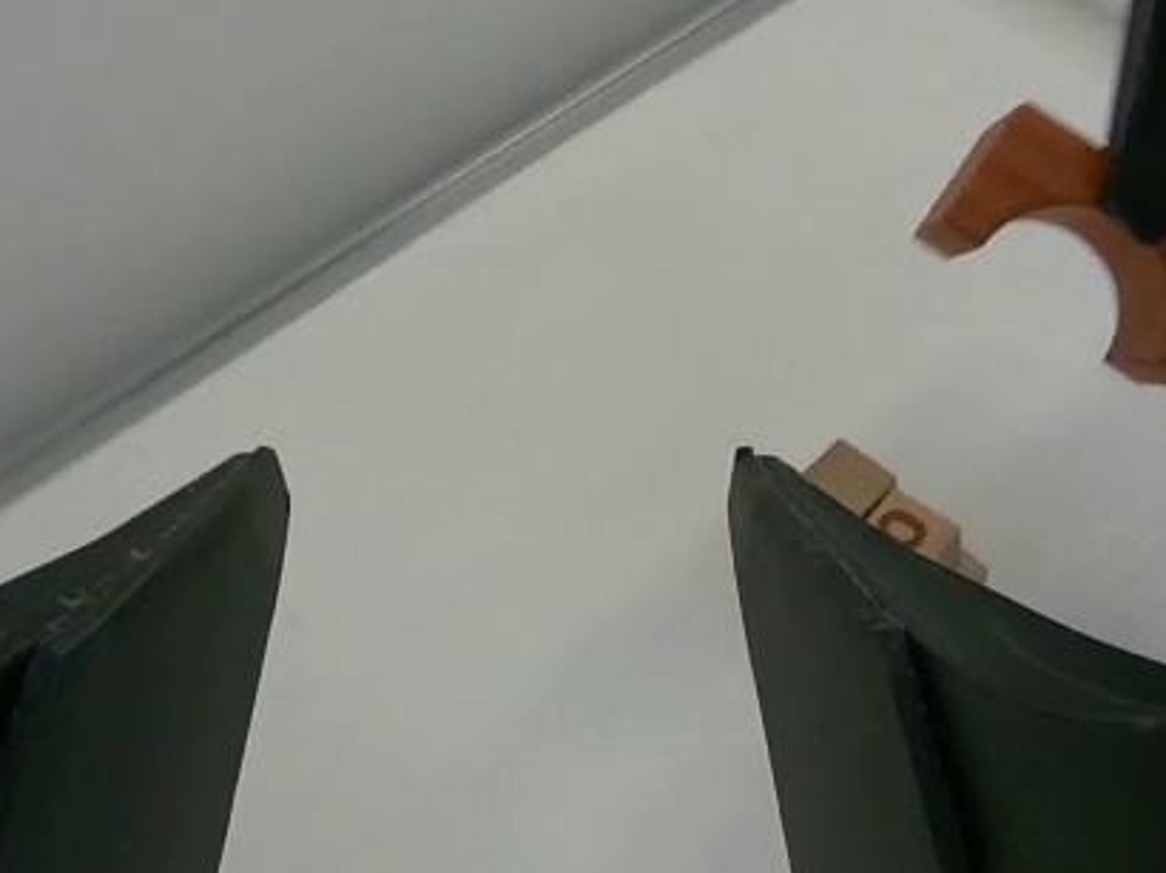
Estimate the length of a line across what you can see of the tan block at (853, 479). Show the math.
True size ≈ 3.1 cm
Opposite edges: (820, 455), (883, 500)
Size in pixels = √((883 − 820)² + (500 − 455)²) = 77 px
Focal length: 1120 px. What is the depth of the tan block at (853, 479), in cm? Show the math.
Depth = focal length × true size / size in pixels = 1120 × 3.1 / 77 = 45.1 cm
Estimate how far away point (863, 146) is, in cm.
60.9
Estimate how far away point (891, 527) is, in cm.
42.5
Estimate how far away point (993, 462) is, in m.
0.48
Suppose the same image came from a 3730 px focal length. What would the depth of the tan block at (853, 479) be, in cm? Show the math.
Depth = focal length × true size / size in pixels = 3730 × 3.1 / 77 = 150.2 cm
